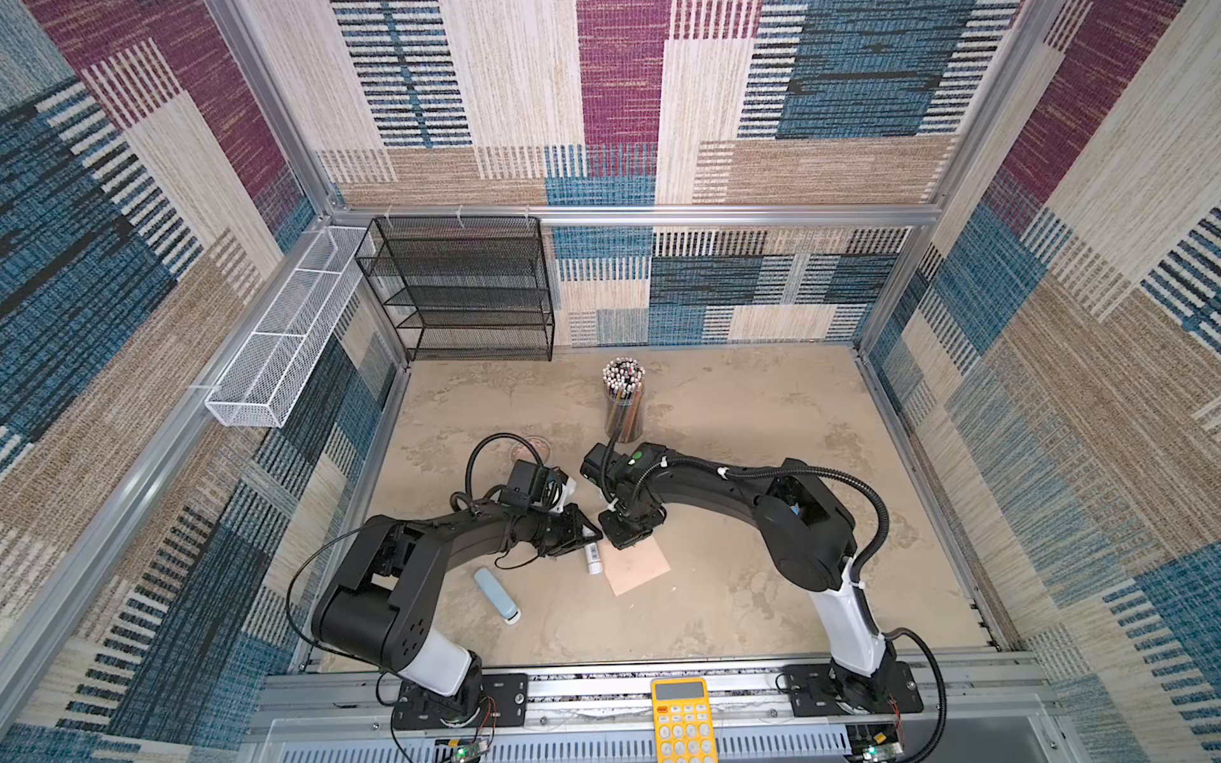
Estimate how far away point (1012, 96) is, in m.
0.789
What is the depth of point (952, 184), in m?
0.905
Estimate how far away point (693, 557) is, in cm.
89.1
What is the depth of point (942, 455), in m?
0.991
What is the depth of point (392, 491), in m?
1.010
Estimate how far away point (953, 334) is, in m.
0.940
